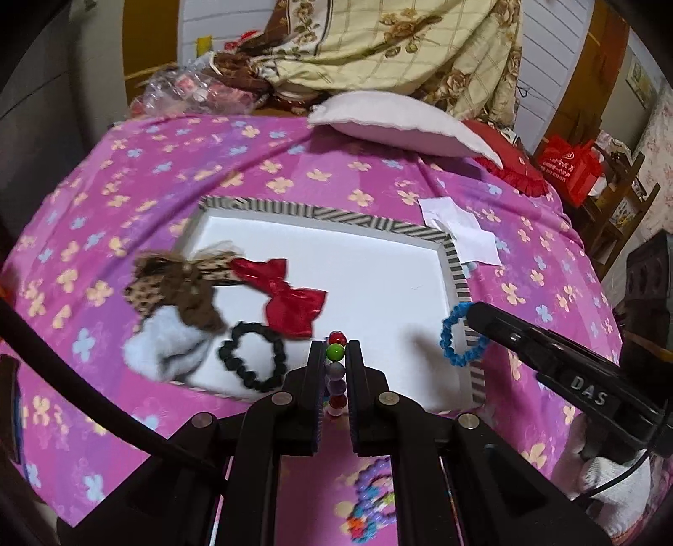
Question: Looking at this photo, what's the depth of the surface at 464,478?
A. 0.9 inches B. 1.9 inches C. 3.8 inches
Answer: B

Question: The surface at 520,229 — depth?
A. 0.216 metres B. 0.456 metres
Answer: B

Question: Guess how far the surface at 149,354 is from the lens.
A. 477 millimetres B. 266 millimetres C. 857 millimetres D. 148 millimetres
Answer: D

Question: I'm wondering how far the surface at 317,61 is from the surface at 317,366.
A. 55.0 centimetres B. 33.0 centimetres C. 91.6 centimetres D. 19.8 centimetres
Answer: C

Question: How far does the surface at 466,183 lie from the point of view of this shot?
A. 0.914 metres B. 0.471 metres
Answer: B

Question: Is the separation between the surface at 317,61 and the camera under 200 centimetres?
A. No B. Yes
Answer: B

